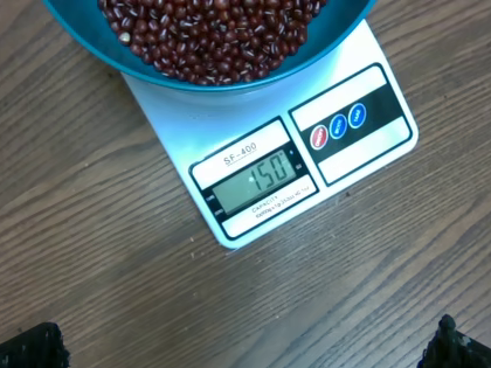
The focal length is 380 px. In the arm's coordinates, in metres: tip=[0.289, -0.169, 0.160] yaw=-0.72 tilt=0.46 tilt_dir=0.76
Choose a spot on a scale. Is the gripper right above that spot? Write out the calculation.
Scale: pixel (272, 145)
Going straight down, the gripper lands at: (241, 262)
Gap right in the picture: about 0.019 m
Gap up in the picture: about 0.077 m
Picture right, in the arm's axes = (cos(yaw), sin(yaw)) = (cos(-0.72), sin(-0.72)) = (0.752, -0.659)
Picture up, in the arm's axes = (-sin(yaw), cos(yaw)) = (0.659, 0.752)
Move = gap right * picture right + gap up * picture up = 0.019 * (0.752, -0.659) + 0.077 * (0.659, 0.752) = (0.065, 0.045) m
Target = tip + move = (0.289, -0.169) + (0.065, 0.045) = (0.354, -0.124) m
Distance to move = sqrt(0.065^2 + 0.045^2) = 0.079 m
Lined up (within 0.02 m)? 0.079 >= 0.02, so no
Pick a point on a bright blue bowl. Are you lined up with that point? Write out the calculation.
Bright blue bowl: pixel (323, 28)
Going straight down, the gripper lands at: (241, 262)
Gap right in the picture: about 0.043 m
Gap up in the picture: about 0.133 m
Picture right, in the arm's axes = (cos(yaw), sin(yaw)) = (cos(-0.72), sin(-0.72)) = (0.752, -0.659)
Picture up, in the arm's axes = (-sin(yaw), cos(yaw)) = (0.659, 0.752)
Move = gap right * picture right + gap up * picture up = 0.043 * (0.752, -0.659) + 0.133 * (0.659, 0.752) = (0.120, 0.072) m
Target = tip + move = (0.289, -0.169) + (0.120, 0.072) = (0.409, -0.097) m
Distance to move = sqrt(0.120^2 + 0.072^2) = 0.140 m
Lined up (within 0.02 m)? 0.140 >= 0.02, so no
